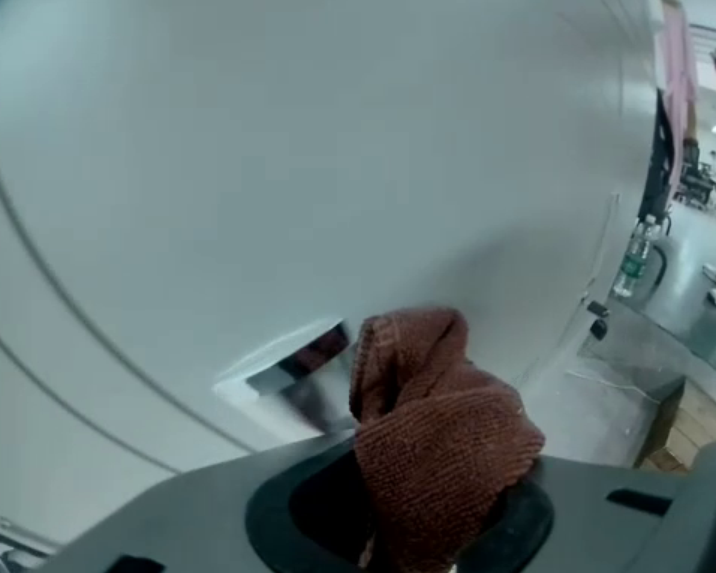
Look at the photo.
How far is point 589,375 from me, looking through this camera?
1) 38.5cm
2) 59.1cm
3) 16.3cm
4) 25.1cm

2

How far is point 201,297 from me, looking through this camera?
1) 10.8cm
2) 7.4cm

2

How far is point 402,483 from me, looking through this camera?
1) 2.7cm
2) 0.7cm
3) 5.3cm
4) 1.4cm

3

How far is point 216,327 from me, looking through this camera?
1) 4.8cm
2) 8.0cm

2

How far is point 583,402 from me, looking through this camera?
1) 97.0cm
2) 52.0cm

2

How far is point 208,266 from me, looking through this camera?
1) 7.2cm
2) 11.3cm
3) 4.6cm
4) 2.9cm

1

